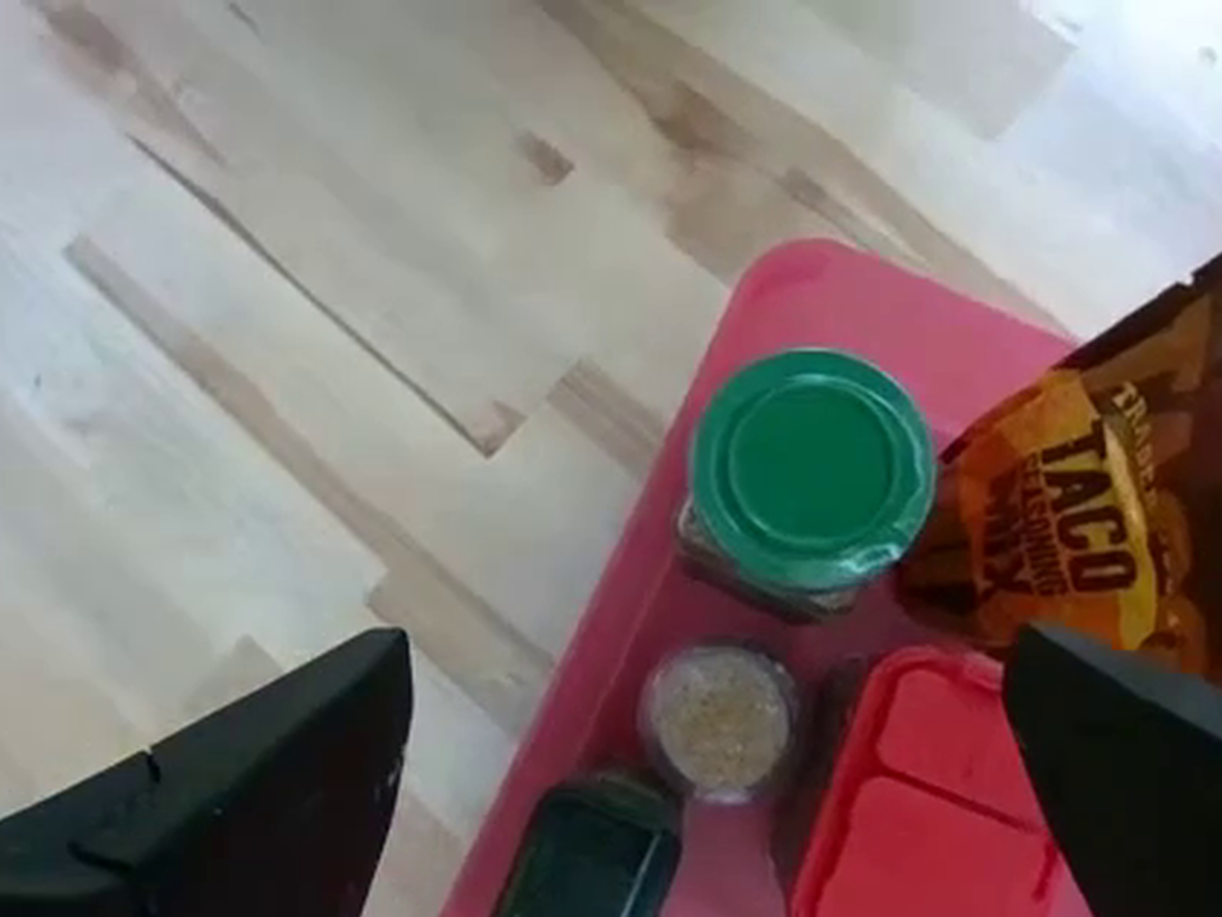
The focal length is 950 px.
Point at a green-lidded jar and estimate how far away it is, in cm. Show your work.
Pixel: (808, 471)
Opposite edges: (748, 581), (871, 367)
Apparent span = sqrt((871 - 748)**2 + (581 - 367)**2) = 247 px
Actual span ~ 4.5 cm
Depth = focal length * actual span / apparent span = 950 * 4.5 / 247 = 17.3 cm
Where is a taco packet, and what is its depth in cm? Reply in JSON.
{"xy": [1098, 494], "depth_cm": 19.5}
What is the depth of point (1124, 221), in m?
0.28
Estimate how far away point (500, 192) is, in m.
0.30
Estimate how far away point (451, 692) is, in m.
0.28
